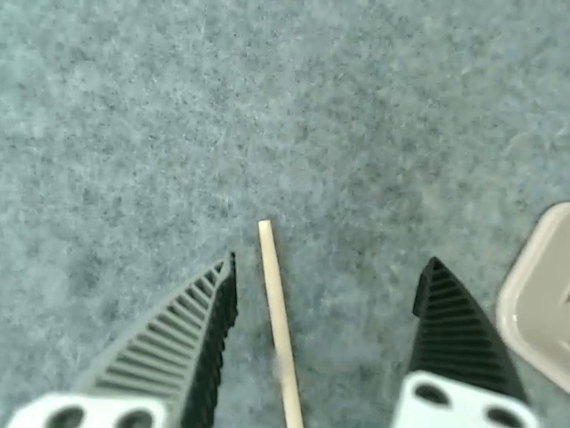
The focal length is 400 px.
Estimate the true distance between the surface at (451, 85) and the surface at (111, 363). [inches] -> 7.3 in
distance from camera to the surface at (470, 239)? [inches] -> 7.1 in
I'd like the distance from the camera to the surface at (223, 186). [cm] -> 16.6 cm
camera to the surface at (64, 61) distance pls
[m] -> 0.162 m
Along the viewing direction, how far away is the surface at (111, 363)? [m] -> 0.083 m
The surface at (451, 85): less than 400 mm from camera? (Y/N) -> Y
